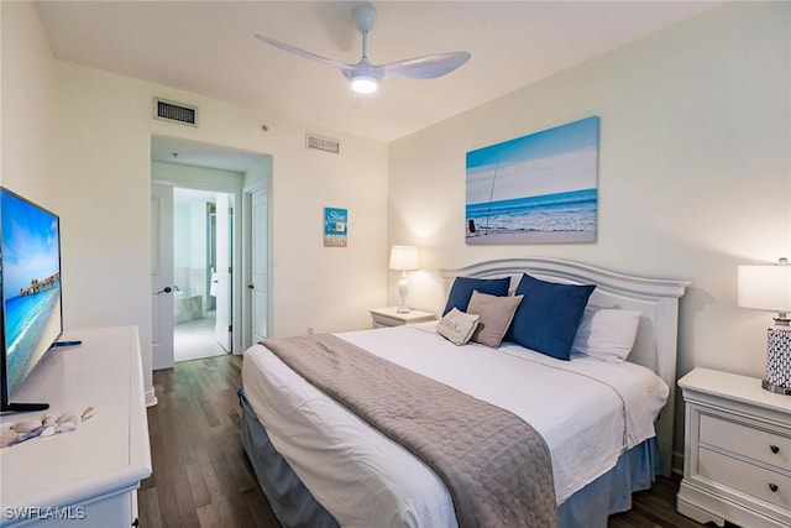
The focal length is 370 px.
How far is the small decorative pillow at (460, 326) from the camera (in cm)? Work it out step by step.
Edge pixels: (475, 314), (457, 345)
Real size ≈ 26.6 cm
Size in the image = √((475 - 457)² + (345 - 314)²) = 36 px
Depth = focal length · real size / size in the image = 370 · 26.6 / 36 = 273.4 cm
